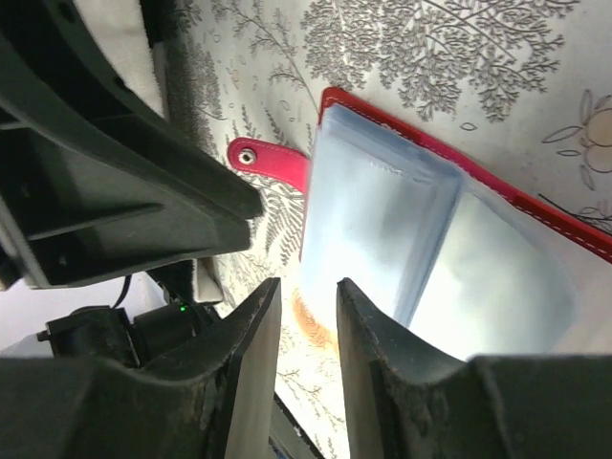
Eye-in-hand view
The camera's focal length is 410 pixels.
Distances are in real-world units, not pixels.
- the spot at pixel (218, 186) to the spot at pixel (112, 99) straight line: 5.5 centimetres
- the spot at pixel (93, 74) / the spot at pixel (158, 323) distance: 33.5 centimetres
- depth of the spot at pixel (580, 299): 11.3 centimetres
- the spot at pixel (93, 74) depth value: 16.4 centimetres
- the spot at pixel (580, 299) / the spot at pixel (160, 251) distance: 14.5 centimetres
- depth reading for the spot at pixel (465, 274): 14.2 centimetres
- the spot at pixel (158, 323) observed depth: 44.7 centimetres
